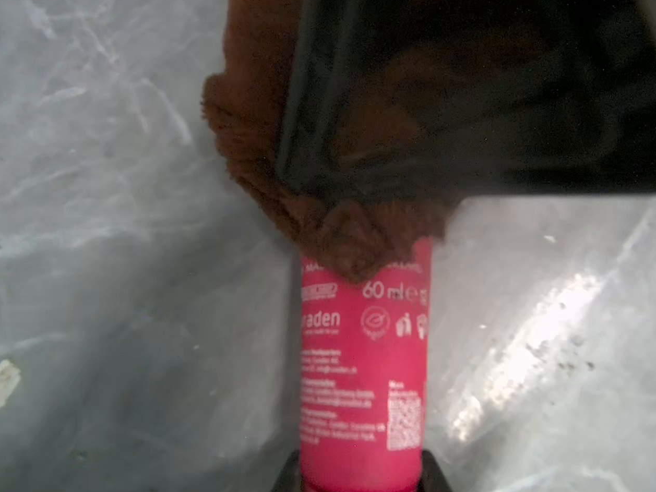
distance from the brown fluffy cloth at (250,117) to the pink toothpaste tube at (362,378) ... 67 mm
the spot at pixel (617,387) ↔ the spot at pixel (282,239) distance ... 107 mm
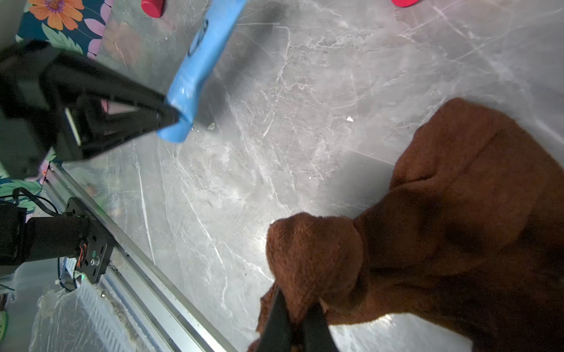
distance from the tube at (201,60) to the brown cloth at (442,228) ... 224 mm
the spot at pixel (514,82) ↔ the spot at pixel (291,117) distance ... 163 mm
